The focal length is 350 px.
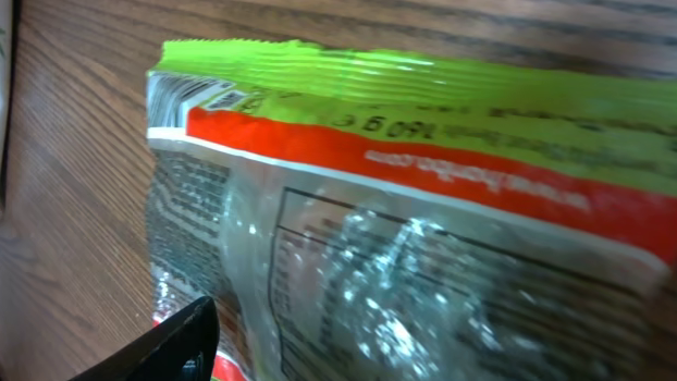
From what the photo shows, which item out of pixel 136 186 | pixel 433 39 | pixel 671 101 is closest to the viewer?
pixel 671 101

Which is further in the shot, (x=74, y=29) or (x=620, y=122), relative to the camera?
(x=74, y=29)

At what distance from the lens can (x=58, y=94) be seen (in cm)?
20.6

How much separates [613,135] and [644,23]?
24 millimetres

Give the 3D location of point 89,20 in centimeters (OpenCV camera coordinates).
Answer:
(-12.7, -8.7, 17.7)

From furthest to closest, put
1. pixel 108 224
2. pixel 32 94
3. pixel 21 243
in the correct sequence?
pixel 21 243, pixel 32 94, pixel 108 224

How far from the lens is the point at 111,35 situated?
0.170 metres

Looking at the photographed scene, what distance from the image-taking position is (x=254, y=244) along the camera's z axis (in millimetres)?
92

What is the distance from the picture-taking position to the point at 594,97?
0.077m

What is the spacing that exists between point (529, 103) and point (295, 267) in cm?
6.7

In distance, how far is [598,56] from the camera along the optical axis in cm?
7.6

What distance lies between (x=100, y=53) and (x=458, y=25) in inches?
6.97

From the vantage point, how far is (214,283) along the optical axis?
0.104 meters

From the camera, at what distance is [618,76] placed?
0.246ft

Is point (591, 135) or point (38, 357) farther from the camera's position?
point (38, 357)

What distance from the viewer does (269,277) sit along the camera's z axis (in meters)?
0.089

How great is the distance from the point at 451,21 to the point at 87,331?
28.0 cm

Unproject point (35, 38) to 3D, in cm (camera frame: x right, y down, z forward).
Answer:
(-18.3, -9.2, 21.1)

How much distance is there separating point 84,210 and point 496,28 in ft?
0.769

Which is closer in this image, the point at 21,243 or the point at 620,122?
the point at 620,122

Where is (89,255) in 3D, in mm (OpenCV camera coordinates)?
(-153, 40, 215)

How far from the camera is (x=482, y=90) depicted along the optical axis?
0.288 feet
